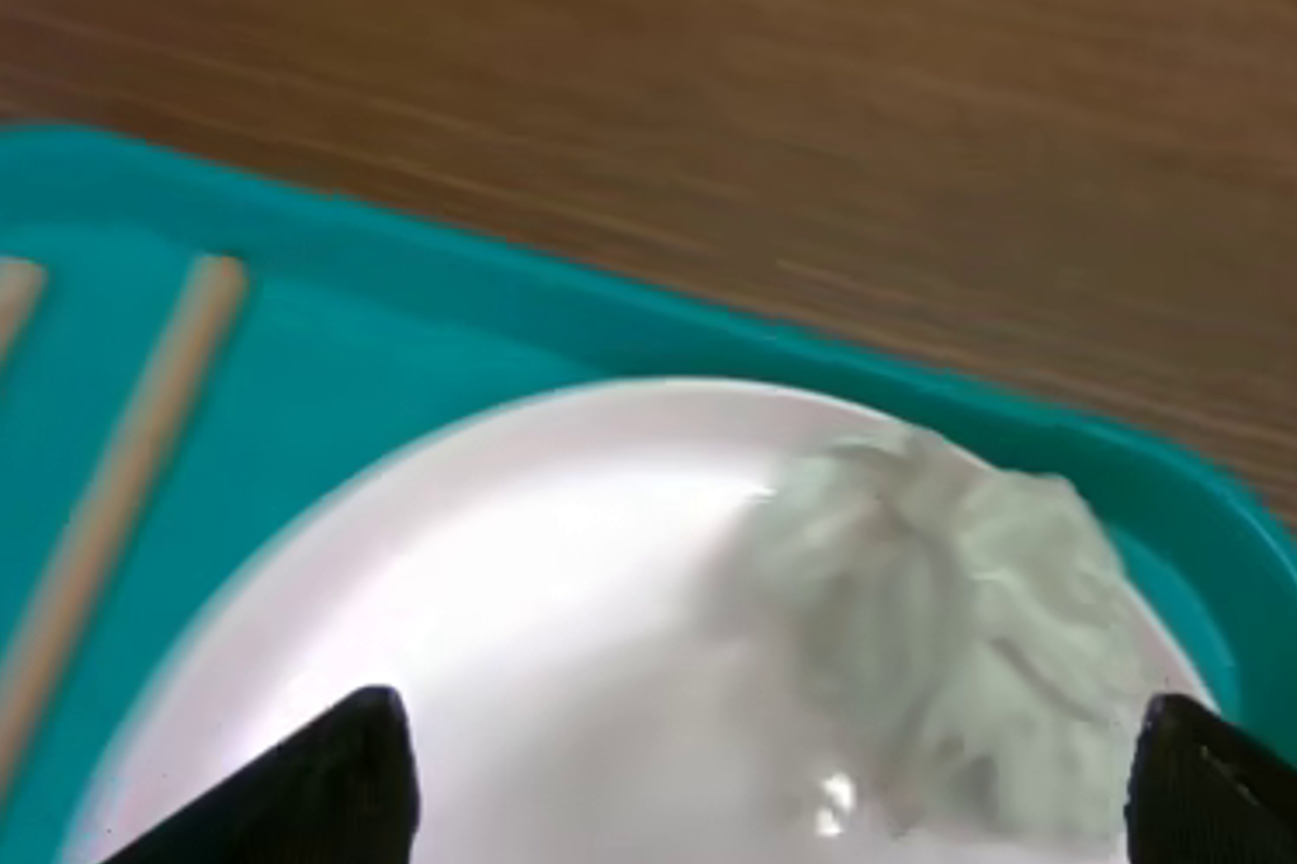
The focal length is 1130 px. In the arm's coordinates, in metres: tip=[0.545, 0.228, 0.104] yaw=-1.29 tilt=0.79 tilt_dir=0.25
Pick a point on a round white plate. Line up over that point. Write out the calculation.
Round white plate: pixel (650, 837)
Going straight down, the gripper lands at: (749, 762)
Offset right in the image ~ -0.016 m
Offset up in the image ~ -0.011 m
Image right, in the arm's axes = (cos(yaw), sin(yaw)) = (cos(-1.29), sin(-1.29)) = (0.277, -0.961)
Image up, in the arm's axes = (-sin(yaw), cos(yaw)) = (0.961, 0.277)
Move = offset right * image right + offset up * image up = -0.016 * (0.277, -0.961) + (-0.011) * (0.961, 0.277) = (-0.015, 0.012) m
Goal = tip + move = (0.545, 0.228) + (-0.015, 0.012) = (0.530, 0.240) m
Distance to move = sqrt((-0.015)**2 + 0.012**2) = 0.019 m
Lined up to begin with (within 0.02 m)? 0.019 < 0.02, so yes
